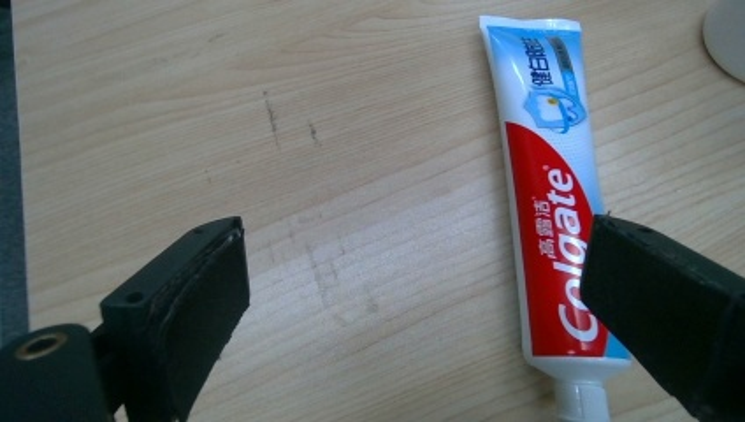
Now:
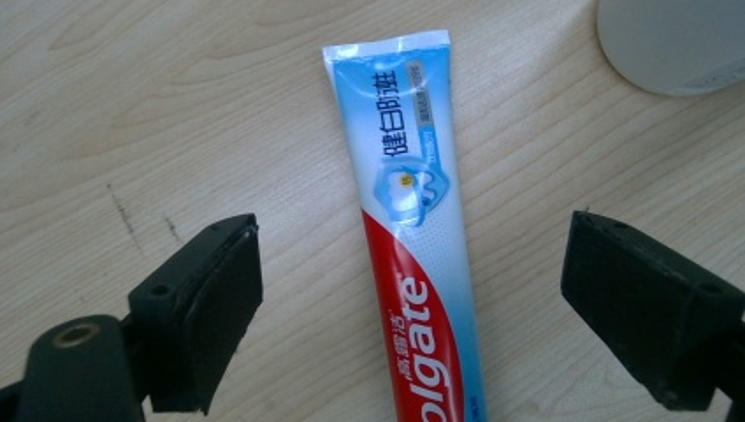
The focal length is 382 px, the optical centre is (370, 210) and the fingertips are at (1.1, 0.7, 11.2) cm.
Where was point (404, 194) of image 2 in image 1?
[551, 110]
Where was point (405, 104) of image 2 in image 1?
[549, 56]
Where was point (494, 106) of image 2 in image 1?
[614, 81]
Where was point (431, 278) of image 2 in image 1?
[575, 173]
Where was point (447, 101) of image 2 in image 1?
[581, 63]
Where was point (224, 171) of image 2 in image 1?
[372, 95]
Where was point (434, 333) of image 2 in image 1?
[579, 216]
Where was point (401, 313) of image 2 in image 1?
[546, 198]
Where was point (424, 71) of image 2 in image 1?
[563, 42]
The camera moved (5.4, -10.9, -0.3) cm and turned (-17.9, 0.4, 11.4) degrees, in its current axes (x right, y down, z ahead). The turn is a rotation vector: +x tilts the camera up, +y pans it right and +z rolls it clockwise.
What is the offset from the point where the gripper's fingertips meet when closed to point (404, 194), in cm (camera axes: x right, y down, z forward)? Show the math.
Match in image 1: (551, 110)
Lens distortion: small
With the camera's turn undone = (551, 110) rotated by (17.9, -0.4, -11.4) degrees = (537, -75)
Parallax in y = -75 - 194 = -269 px
Pixels from centre = -75 - 210 = -285 px
Depth = (focal length * move down - pixels from centre * move ahead) / parallax = (382 * (-10.9) - (-285) * (-0.3)) / (-269) = (-4163.8 - 85.5) / (-269) = -4249.3 / (-269) = 15.8 cm
Right of the camera = (x - centre x) * depth / focal length = (404 - 370) * 15.8 / 382 = 1.4 cm
Down from the camera = (y - centre y) * depth / focal length = (194 - 210) * 15.8 / 382 = -0.7 cm
From the fingertips = (right, down, depth) - fingertips = (1.4, -0.7, 15.8) - (1.1, 0.7, 11.2) = (0.3, -1.4, 4.6) cm
Is that point where the fingertips would close? no
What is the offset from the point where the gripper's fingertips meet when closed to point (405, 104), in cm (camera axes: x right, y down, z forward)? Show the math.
Match in image 1: (549, 56)
Lens distortion: small
With the camera's turn undone = (549, 56) rotated by (17.9, -0.4, -11.4) degrees = (531, -151)
Parallax in y = -151 - 104 = -255 px
Pixels from centre = -151 - 210 = -361 px
Depth = (focal length * move down - pixels from centre * move ahead) / parallax = (382 * (-10.9) - (-361) * (-0.3)) / (-255) = (-4163.8 - 108.3) / (-255) = -4272.1 / (-255) = 16.8 cm
Right of the camera = (x - centre x) * depth / focal length = (405 - 370) * 16.8 / 382 = 1.5 cm
Down from the camera = (y - centre y) * depth / focal length = (104 - 210) * 16.8 / 382 = -4.7 cm
From the fingertips = (right, down, depth) - fingertips = (1.5, -4.7, 16.8) - (1.1, 0.7, 11.2) = (0.4, -5.4, 5.6) cm
Is that point where the fingertips would close? no
